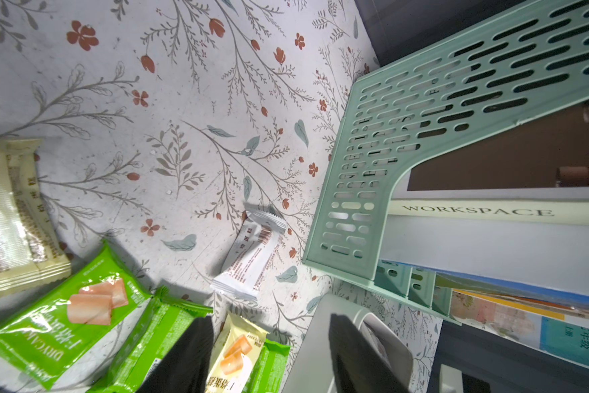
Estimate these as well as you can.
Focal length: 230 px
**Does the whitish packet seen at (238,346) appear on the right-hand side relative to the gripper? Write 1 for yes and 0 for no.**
0

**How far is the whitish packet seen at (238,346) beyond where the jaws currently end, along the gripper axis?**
66 millimeters or so.

